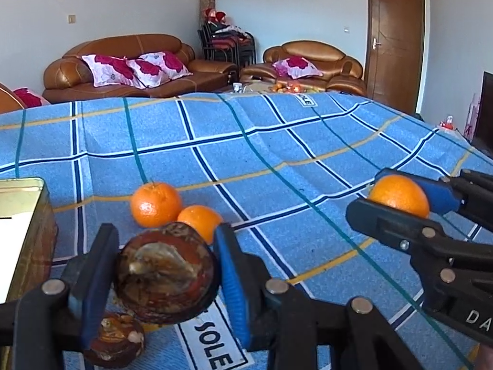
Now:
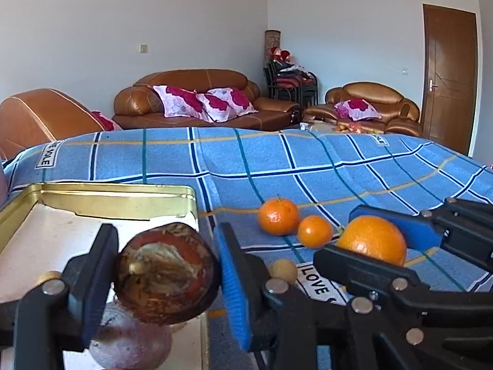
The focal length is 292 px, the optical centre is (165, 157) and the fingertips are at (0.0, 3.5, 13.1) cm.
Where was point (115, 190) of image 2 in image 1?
out of view
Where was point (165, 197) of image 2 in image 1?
[20, 191]
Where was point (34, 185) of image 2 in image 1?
out of view
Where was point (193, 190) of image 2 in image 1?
[44, 180]
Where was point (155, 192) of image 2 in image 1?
[10, 186]
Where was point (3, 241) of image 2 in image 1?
out of view
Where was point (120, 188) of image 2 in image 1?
out of view
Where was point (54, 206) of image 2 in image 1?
out of view
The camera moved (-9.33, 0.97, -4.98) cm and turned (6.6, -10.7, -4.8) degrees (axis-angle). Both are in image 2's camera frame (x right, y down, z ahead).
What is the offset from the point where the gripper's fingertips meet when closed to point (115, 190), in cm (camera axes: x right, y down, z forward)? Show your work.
Same point in image 1: out of view, so can't triangulate
Depth ≈ 32.3 cm
Right of the camera = (x - centre x) · depth / focal length = (115 - 165) · 32.3 / 292 = -5.5 cm
Down from the camera = (y - centre y) · depth / focal length = (190 - 157) · 32.3 / 292 = 3.7 cm
From the fingertips = (right, down, depth) - fingertips = (-5.5, 3.7, 32.3) - (0.0, 3.5, 13.1) = (-5.5, 0.2, 19.2) cm
Would closing now pinch that exact spot? no
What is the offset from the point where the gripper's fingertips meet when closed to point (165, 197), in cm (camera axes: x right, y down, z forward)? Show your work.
Same point in image 1: (20, 191)
Lens distortion: too large to triangulate
Depth ≈ 31.9 cm
Right of the camera = (x - centre x) · depth / focal length = (165 - 165) · 31.9 / 292 = 0.0 cm
Down from the camera = (y - centre y) · depth / focal length = (197 - 157) · 31.9 / 292 = 4.4 cm
From the fingertips = (right, down, depth) - fingertips = (0.0, 4.4, 31.9) - (0.0, 3.5, 13.1) = (0.0, 0.9, 18.8) cm
Would closing now pinch that exact spot? no
